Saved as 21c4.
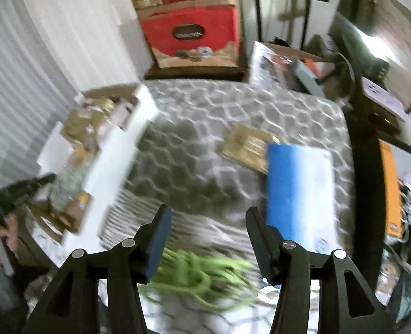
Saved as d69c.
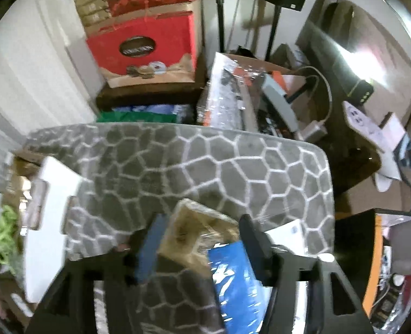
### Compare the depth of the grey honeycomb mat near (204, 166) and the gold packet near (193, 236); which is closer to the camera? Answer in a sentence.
Of the gold packet near (193, 236) and the grey honeycomb mat near (204, 166), the one nearer the lens is the gold packet.

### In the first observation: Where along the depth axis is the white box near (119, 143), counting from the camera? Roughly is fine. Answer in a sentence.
The camera sees the white box near (119, 143) at a depth of 222mm.

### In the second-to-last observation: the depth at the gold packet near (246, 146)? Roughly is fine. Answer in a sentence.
The estimated depth of the gold packet near (246, 146) from the camera is 219mm.

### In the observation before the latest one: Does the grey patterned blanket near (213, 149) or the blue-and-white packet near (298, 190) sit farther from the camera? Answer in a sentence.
Of the grey patterned blanket near (213, 149) and the blue-and-white packet near (298, 190), the one farther from the camera is the grey patterned blanket.

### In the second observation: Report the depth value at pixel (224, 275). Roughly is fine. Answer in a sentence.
Measured from the camera, pixel (224, 275) is 116mm away.

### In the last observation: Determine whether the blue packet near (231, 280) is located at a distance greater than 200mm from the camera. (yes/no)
no

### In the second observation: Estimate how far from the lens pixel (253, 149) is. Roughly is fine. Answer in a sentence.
Looking through the camera, pixel (253, 149) is about 195mm away.

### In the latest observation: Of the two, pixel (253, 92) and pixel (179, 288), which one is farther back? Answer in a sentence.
Seen from the camera, of pixel (253, 92) and pixel (179, 288) the further one is pixel (253, 92).

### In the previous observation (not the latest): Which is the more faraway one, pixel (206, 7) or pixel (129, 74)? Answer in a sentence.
Of pixel (206, 7) and pixel (129, 74), the more remote from the camera is pixel (129, 74).

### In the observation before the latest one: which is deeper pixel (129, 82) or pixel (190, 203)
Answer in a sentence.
Of pixel (129, 82) and pixel (190, 203), the more distant from the viewpoint is pixel (129, 82).

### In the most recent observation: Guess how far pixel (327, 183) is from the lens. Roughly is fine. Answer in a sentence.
Measured from the camera, pixel (327, 183) is 177mm away.

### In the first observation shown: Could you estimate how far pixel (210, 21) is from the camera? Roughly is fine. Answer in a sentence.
From where the picture was taken, pixel (210, 21) is about 449mm away.

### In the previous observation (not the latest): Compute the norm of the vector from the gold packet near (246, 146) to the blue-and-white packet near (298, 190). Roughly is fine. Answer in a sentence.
The straight-line distance between the gold packet near (246, 146) and the blue-and-white packet near (298, 190) is 83mm.

